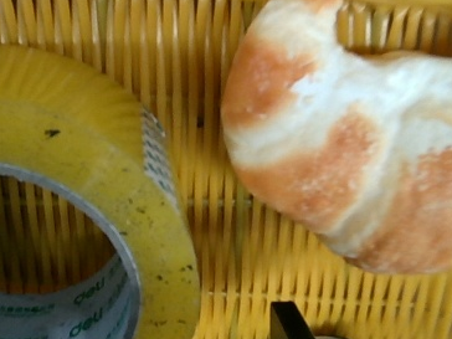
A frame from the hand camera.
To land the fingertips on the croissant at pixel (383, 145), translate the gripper 6.5 centimeters to the right, 6.2 centimeters up and 3.9 centimeters back.
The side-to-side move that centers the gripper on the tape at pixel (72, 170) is 0.9 centimeters to the left.
